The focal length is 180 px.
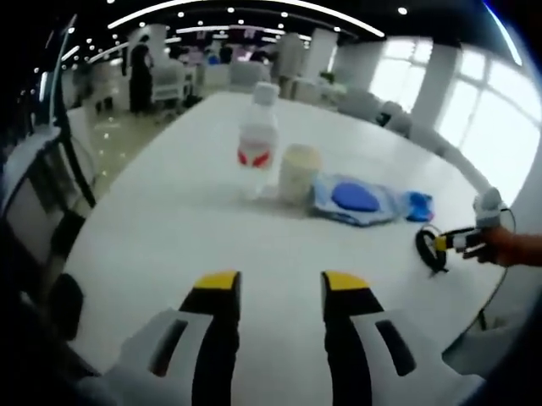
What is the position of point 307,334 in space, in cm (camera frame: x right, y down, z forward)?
(3.2, 14.6, 15.1)

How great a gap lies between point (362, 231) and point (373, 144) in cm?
55.2

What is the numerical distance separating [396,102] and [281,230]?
3130 millimetres

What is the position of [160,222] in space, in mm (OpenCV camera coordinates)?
(-168, 35, 215)

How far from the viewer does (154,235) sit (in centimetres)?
19.8

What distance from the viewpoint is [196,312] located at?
64 millimetres

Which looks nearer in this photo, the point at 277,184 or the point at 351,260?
the point at 351,260

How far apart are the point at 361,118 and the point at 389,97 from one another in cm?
185.3

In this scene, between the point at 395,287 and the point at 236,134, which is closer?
the point at 395,287

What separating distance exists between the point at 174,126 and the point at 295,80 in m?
2.741

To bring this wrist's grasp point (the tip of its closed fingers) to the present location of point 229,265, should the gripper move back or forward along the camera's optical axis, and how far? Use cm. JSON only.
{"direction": "forward", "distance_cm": 7.4}

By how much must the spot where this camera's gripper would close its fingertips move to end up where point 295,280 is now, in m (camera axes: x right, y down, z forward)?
(0.024, 0.048, 0.076)

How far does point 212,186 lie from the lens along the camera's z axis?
291 mm

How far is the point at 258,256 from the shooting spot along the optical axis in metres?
0.215

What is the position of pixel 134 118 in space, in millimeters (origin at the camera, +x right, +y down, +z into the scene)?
(-2673, -1478, 2289)

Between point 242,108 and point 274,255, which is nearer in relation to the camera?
point 274,255

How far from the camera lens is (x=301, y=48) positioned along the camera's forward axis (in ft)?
6.244

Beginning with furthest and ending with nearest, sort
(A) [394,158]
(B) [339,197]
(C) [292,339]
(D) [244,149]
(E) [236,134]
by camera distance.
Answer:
(A) [394,158] → (E) [236,134] → (B) [339,197] → (D) [244,149] → (C) [292,339]

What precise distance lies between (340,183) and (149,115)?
11.609 feet

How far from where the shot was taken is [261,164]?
0.792ft

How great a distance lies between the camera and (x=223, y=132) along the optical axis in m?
0.454

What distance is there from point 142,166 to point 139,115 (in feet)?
11.266

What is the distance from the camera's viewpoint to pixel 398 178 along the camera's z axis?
48.1 centimetres

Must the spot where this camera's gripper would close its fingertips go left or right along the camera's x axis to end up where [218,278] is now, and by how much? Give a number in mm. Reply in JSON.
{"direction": "left", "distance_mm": 33}

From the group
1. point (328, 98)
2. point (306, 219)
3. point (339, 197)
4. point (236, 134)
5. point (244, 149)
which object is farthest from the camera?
point (328, 98)

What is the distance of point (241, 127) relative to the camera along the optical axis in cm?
21.5

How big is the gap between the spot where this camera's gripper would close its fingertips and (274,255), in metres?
0.099
